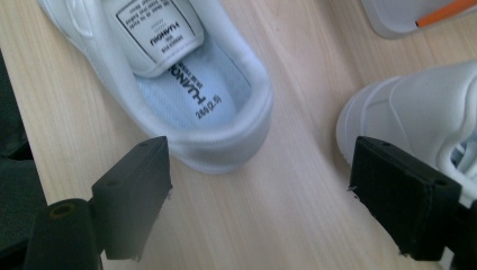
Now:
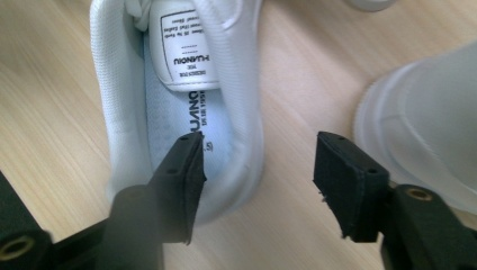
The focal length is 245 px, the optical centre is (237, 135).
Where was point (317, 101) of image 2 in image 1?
[318, 85]
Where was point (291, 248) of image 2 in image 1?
[253, 196]
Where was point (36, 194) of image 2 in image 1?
[22, 61]
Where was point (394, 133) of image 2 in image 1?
[376, 114]
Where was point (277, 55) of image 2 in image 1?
[300, 36]
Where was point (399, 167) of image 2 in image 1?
hidden
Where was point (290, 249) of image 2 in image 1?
[252, 196]
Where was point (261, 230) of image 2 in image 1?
[233, 172]
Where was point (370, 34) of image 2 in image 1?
[375, 53]
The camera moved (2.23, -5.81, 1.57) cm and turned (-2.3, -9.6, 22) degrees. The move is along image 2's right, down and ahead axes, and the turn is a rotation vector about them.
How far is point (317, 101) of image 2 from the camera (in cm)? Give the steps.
In image 1: (318, 85)
Lens distortion: small
Without the rotation = (318, 85) rotated by (2.3, 9.6, -22) degrees = (337, 34)
Parallax in y = 34 - 101 = -67 px
Pixels from centre = 34 - 135 = -101 px
Depth = (focal length * move down - pixels from centre * move ahead) / parallax = (245 * (-5.81) - (-101) * 1.57) / (-67) = (-1423.45 - (-158.57)) / (-67) = -1264.88 / (-67) = 18.9 cm
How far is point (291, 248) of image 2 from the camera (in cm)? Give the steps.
In image 1: (253, 196)
Lens distortion: small
Without the rotation = (253, 196) rotated by (2.3, 9.6, -22) degrees = (314, 169)
Parallax in y = 169 - 248 = -79 px
Pixels from centre = 169 - 135 = 34 px
Depth = (focal length * move down - pixels from centre * move ahead) / parallax = (245 * (-5.81) - 34 * 1.57) / (-79) = (-1423.45 - 53.38) / (-79) = -1476.83 / (-79) = 18.7 cm
